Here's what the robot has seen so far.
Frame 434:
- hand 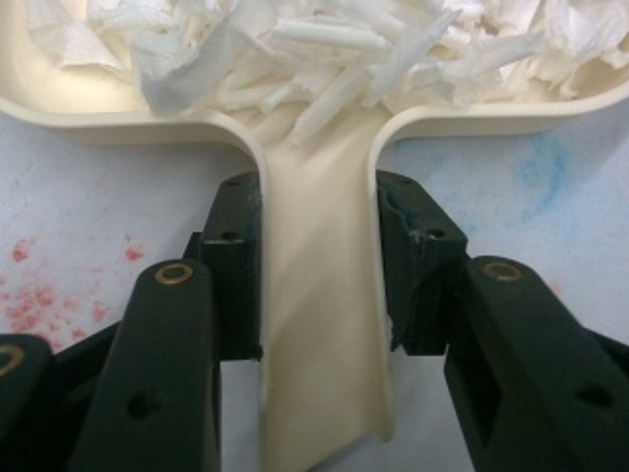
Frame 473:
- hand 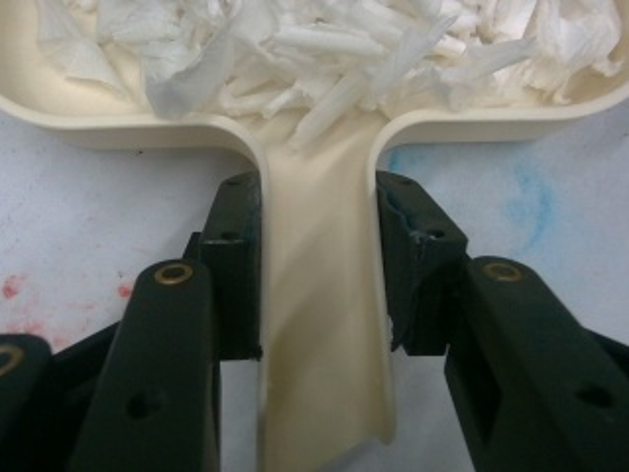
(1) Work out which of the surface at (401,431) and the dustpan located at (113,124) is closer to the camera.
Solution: dustpan located at (113,124)
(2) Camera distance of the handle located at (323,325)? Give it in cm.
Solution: 9.6
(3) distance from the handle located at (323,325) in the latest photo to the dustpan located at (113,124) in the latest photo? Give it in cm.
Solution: 6.4
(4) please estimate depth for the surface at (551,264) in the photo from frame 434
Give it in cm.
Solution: 11.5
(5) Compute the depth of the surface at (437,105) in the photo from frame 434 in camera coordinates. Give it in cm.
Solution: 9.8
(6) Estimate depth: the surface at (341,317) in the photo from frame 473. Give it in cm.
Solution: 9.6
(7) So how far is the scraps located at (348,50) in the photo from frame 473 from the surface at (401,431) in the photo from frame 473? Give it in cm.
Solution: 9.5
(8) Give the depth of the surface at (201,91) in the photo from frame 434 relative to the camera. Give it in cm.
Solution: 9.7
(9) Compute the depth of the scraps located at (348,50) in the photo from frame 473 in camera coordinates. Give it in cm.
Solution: 9.6
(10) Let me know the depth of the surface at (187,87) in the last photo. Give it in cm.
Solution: 9.0
